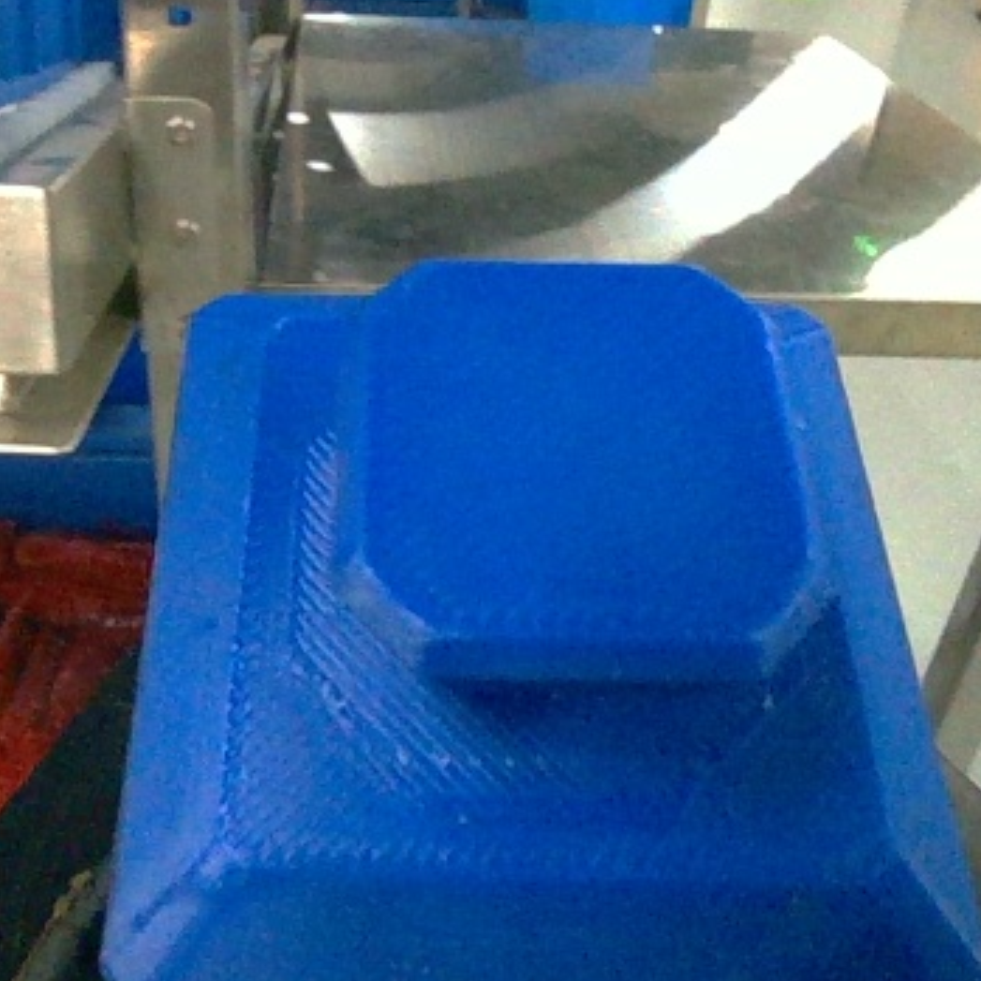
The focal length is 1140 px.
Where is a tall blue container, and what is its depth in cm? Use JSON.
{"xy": [529, 726], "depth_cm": 6.1}
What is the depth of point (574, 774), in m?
0.061
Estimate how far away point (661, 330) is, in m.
0.069
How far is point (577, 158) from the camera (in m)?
0.833
